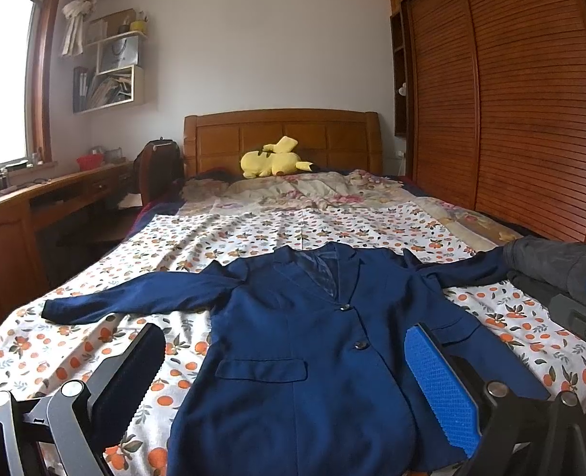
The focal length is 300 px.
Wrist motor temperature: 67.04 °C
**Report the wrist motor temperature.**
The wrist motor temperature is 67.04 °C.

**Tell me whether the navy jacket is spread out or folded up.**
Spread out flat

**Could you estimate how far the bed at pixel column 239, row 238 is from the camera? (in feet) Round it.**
around 3 feet

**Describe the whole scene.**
This is a bedroom with a wooden-headboard bed covered by a floral-patterned sheet, and a navy blue jacket is laid out on it. A yellow plush toy rests near the headboard, with a wooden desk by the window on the left and tall slatted wooden doors on the right. Black gripper parts, one with a blue pad, are visible in the foreground.

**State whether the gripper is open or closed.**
The gripper is open.

